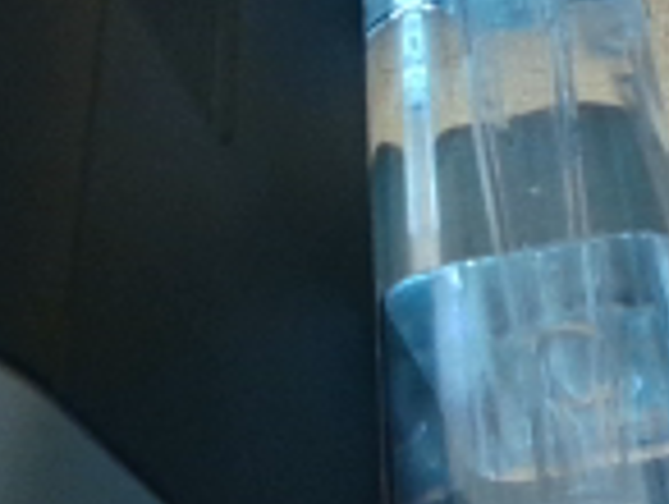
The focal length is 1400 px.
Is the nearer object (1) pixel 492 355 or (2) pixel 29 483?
(2) pixel 29 483

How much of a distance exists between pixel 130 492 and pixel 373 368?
5.17 inches

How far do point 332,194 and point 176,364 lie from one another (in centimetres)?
11.1

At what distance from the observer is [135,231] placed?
216mm

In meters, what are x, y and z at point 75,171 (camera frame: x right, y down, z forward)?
(-0.036, -0.011, 0.201)

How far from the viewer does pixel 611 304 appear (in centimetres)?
31.0

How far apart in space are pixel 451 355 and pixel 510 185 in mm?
48

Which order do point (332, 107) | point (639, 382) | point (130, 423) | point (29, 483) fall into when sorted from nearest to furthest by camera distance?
1. point (29, 483)
2. point (130, 423)
3. point (639, 382)
4. point (332, 107)

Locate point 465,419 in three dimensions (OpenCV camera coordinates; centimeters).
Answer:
(2.9, 3.7, 30.8)

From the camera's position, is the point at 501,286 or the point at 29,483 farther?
the point at 501,286

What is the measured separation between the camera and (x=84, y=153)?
0.672 feet

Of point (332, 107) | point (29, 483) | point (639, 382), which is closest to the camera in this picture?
point (29, 483)

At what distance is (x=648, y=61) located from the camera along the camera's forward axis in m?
0.36

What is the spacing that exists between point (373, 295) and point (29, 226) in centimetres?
15.8

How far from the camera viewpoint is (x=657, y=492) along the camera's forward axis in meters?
0.28

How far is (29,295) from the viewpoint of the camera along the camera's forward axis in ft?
0.60

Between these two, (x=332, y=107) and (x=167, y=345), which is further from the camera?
(x=332, y=107)

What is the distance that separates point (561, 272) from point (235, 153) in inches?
3.56

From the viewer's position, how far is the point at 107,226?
20.7 centimetres

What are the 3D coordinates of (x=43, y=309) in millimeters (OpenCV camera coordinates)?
(-37, 7, 185)

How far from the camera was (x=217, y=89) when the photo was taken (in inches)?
10.93

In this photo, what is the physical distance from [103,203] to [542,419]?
128 mm

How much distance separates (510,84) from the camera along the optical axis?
362 mm
